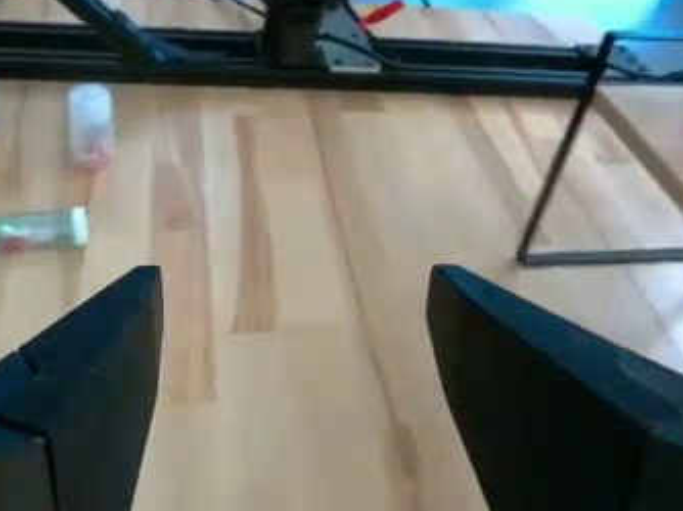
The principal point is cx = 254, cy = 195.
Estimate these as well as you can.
If the gripper's fingertips are the origin and the axes are the camera's (x right, y down, z forward), what are the small vial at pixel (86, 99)'s coordinates in centimeters?
=> -13.0, -8.1, 38.1
